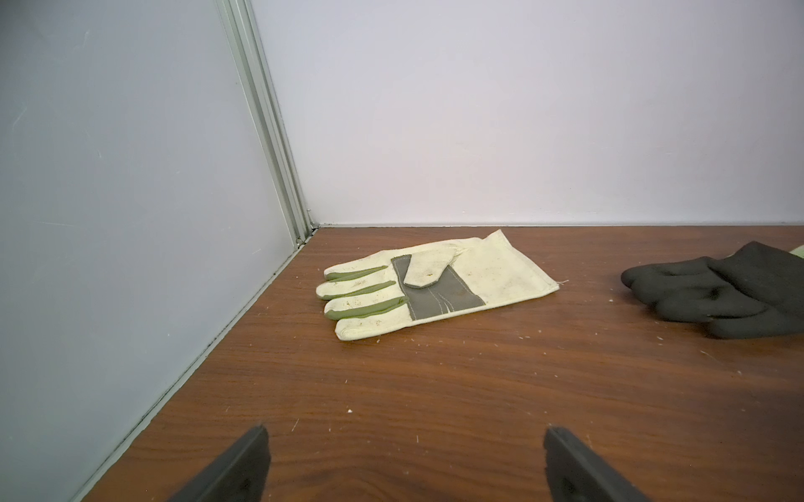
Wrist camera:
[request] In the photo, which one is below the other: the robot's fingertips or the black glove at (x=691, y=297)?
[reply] the robot's fingertips
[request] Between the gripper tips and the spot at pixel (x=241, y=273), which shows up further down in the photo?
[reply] the gripper tips
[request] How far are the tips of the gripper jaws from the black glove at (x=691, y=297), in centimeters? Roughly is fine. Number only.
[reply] 31
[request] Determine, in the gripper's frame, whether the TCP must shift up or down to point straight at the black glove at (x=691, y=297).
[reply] down
